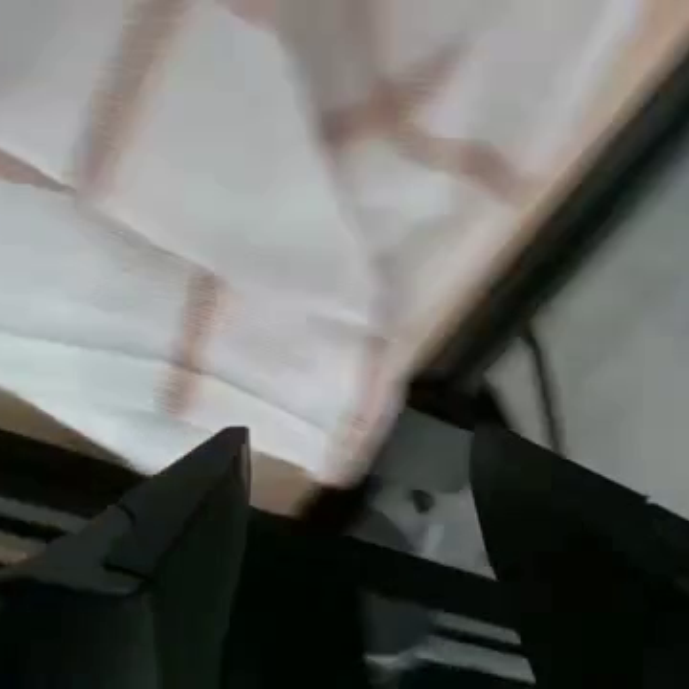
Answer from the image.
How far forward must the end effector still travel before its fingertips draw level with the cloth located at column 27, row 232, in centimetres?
Approximately 2 centimetres.
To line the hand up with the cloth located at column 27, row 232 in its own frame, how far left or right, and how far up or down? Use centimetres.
6 centimetres to the left, 4 centimetres up.
